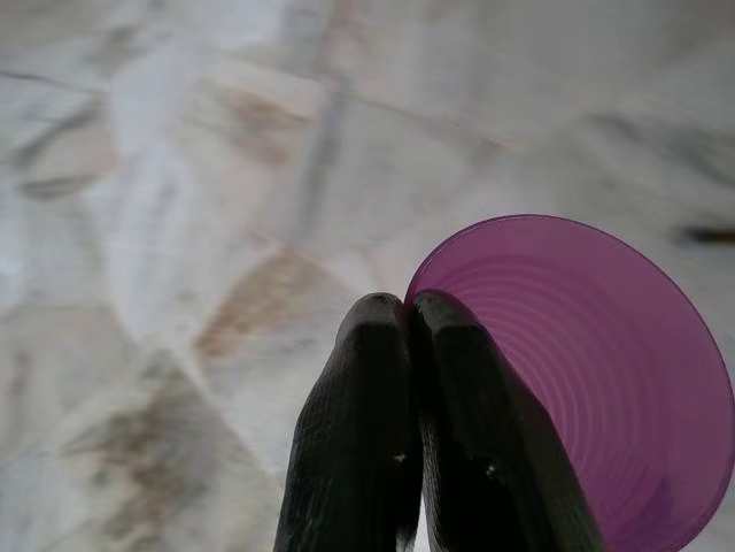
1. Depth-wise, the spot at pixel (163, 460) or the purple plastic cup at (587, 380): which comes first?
the purple plastic cup at (587, 380)
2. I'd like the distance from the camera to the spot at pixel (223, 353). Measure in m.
roughly 0.871 metres
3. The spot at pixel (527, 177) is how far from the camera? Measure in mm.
roughly 806 millimetres
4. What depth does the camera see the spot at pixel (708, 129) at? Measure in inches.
roughly 31.7 inches
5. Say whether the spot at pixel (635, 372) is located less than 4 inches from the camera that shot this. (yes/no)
no
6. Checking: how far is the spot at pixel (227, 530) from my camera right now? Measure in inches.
roughly 31.2 inches
